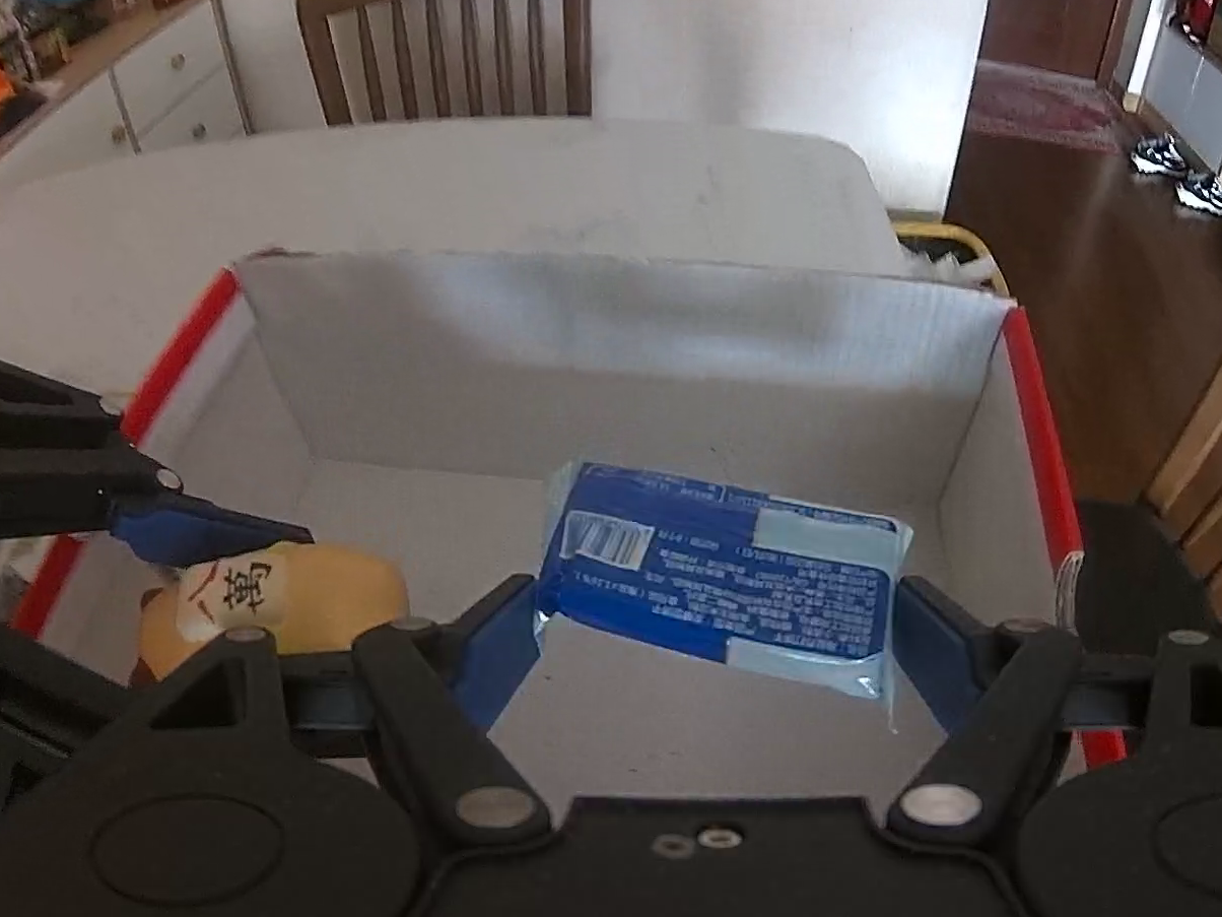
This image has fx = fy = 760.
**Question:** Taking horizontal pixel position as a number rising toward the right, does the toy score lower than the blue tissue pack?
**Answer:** yes

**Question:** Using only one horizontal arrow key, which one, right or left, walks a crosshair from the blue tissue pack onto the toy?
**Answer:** left

